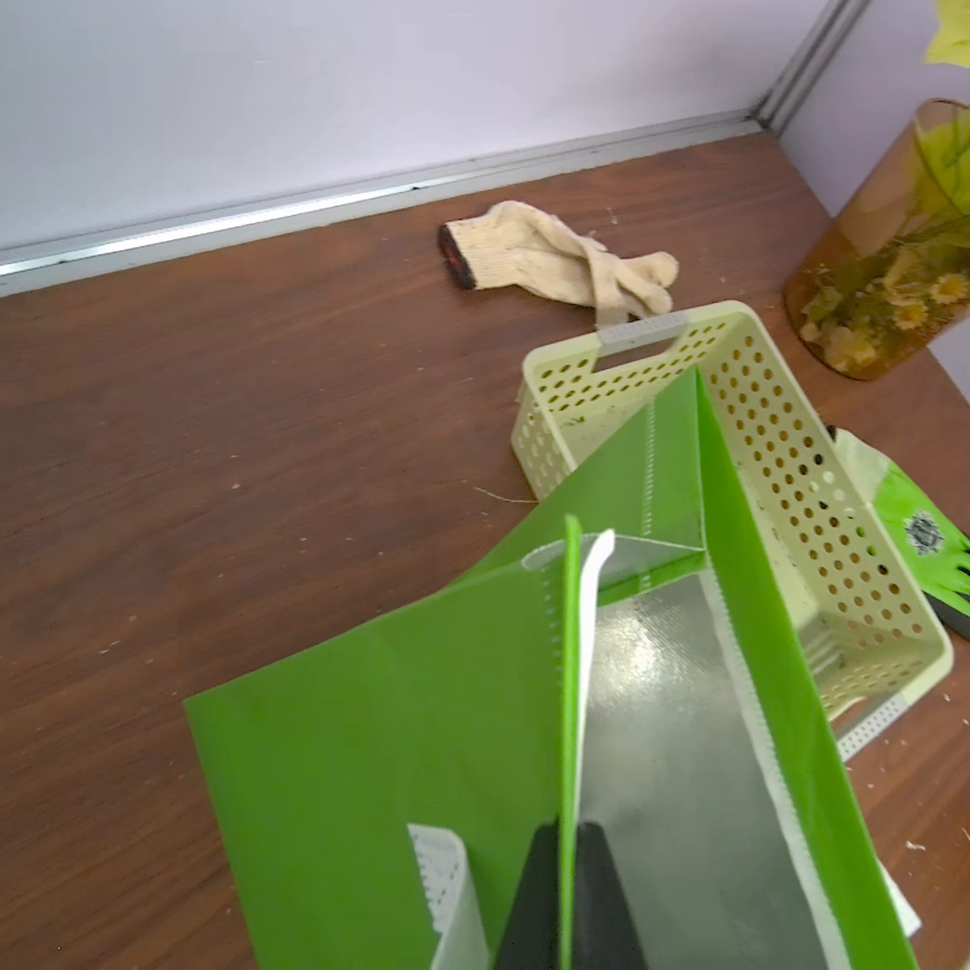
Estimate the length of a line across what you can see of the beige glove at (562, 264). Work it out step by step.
True span ≈ 20.9 cm
Edge pixels: (440, 230), (669, 295)
Apparent span = √((669 − 440)² + (295 − 230)²) = 238 px
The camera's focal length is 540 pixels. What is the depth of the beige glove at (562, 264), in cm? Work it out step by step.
Distance = focal length × true span / apparent span = 540 × 20.9 / 238 = 47.4 cm
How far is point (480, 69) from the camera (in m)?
0.439
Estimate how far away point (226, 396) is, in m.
0.372
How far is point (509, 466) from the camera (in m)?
0.416
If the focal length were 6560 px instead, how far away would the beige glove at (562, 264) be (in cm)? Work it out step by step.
Distance = focal length × true span / apparent span = 6560 × 20.9 / 238 = 576.1 cm
